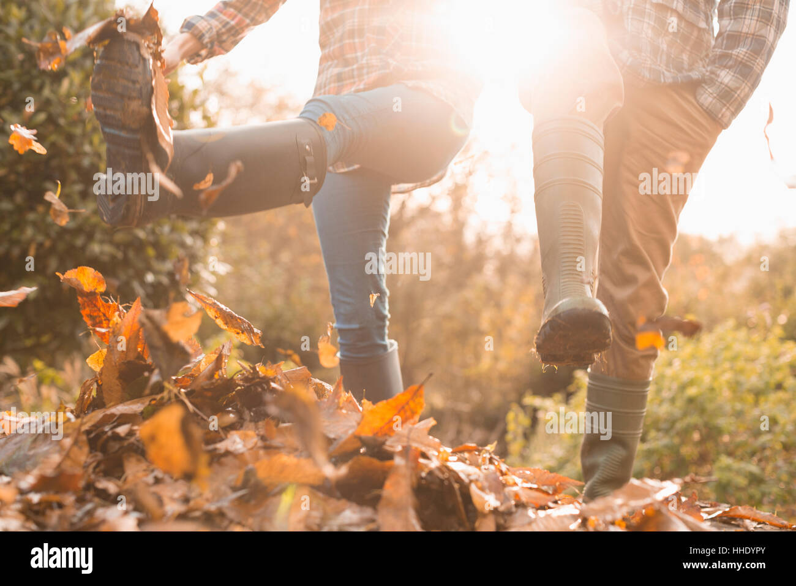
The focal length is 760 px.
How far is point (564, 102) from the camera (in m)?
1.131
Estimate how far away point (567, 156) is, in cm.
110.0
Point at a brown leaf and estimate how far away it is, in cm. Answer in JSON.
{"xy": [121, 355], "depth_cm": 93.6}
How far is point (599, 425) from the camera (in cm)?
130.7
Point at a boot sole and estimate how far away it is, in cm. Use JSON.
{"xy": [122, 119], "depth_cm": 95.3}
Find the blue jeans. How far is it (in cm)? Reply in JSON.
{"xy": [365, 196], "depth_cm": 145.9}
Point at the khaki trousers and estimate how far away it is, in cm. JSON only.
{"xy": [628, 162], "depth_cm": 132.8}
